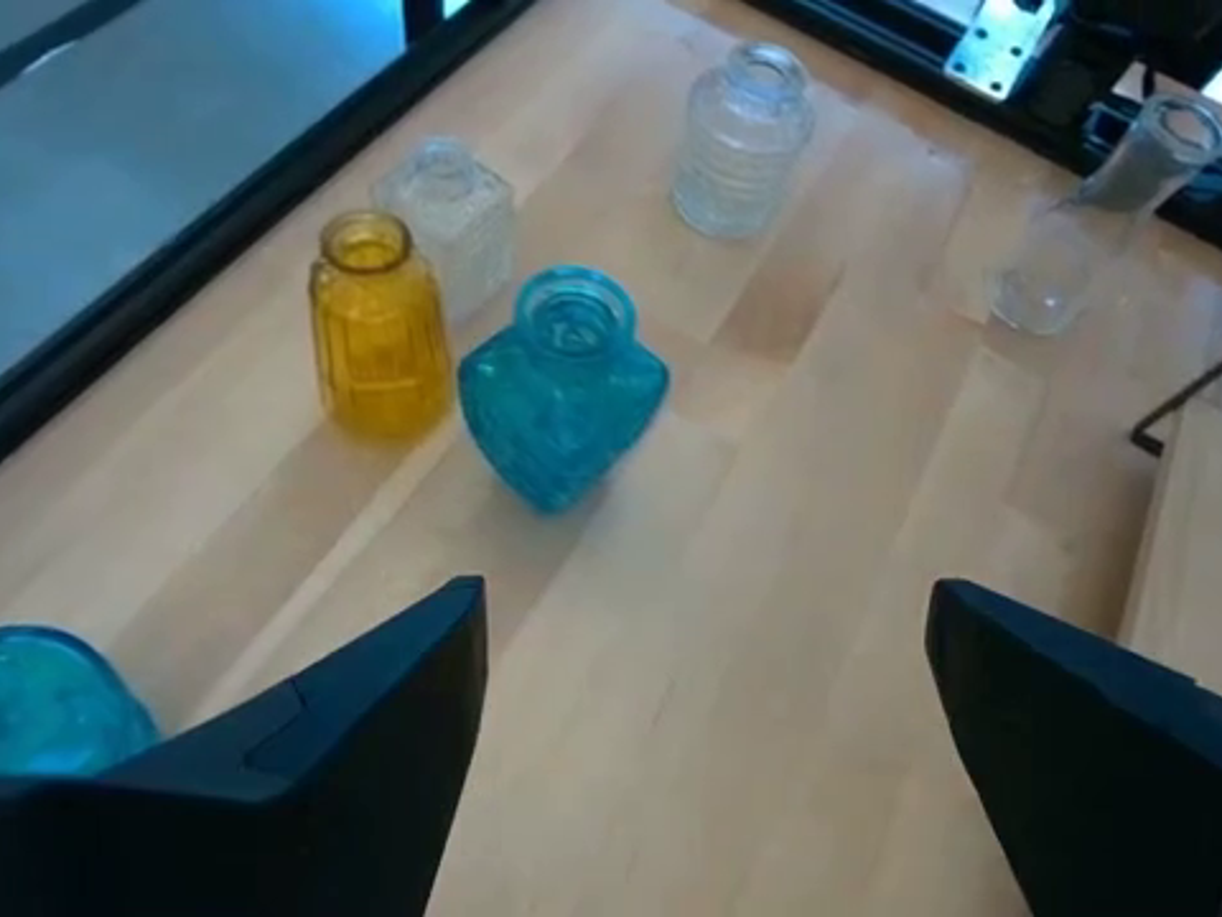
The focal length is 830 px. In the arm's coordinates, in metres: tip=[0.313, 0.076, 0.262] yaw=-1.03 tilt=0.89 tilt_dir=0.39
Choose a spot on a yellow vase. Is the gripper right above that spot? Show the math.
Yellow vase: at (378, 301)
Where the gripper would land: (535, 840)
Error right in the picture ≈ -0.085 m
Error up in the picture ≈ 0.195 m
Picture right, in the arm's axes = (cos(yaw), sin(yaw)) = (cos(-1.03), sin(-1.03)) = (0.515, -0.857)
Picture up, in the arm's axes = (-sin(yaw), cos(yaw)) = (0.857, 0.515)
Move = error right × picture right + error up × picture up = -0.085 × (0.515, -0.857) + 0.195 × (0.857, 0.515) = (0.123, 0.173) m
Goal = tip + move = (0.313, 0.076) + (0.123, 0.173) = (0.436, 0.249) m
Length of the move = √(0.123² + 0.173²) = 0.212 m
Lined up (within 0.02 m)? 0.212 ≥ 0.02, so no
